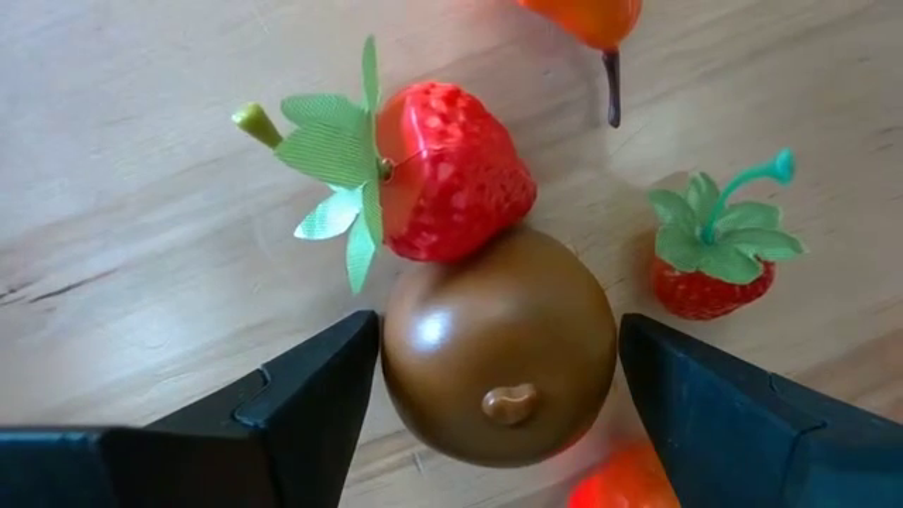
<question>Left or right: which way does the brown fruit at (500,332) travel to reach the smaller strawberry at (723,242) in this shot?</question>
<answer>right</answer>
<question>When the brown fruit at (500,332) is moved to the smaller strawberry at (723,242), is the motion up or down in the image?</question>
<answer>up</answer>
